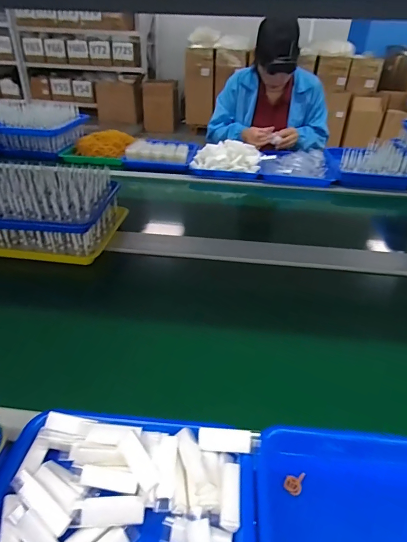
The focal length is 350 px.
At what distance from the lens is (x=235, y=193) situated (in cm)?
125.5

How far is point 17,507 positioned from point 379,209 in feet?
4.023

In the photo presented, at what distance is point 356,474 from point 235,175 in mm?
954

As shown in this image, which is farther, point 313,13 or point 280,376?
point 313,13

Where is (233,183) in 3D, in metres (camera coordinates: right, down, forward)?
(0.103, -0.297, 1.199)

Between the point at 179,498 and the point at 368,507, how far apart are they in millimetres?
193

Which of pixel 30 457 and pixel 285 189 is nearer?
pixel 30 457

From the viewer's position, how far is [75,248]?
0.736 m

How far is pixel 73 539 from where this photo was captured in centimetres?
31.5

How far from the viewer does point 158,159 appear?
1.205m

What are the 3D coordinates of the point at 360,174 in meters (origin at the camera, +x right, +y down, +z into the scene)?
(0.498, -0.306, 1.118)

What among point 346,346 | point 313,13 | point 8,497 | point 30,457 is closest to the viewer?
point 8,497

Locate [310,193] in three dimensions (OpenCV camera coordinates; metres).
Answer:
(0.365, -0.266, 1.208)

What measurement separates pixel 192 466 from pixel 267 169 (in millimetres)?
989

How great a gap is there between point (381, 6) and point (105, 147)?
1017 mm

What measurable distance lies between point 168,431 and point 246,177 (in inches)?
37.04

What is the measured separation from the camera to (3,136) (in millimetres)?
1296

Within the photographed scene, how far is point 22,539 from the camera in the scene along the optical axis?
1.002 feet

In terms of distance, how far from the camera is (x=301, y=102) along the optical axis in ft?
4.670

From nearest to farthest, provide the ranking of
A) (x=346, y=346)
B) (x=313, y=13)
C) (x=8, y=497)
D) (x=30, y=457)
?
(x=8, y=497) < (x=30, y=457) < (x=346, y=346) < (x=313, y=13)

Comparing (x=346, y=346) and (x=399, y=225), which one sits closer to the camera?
(x=346, y=346)

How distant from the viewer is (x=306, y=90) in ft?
4.602

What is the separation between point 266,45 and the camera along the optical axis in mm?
1218
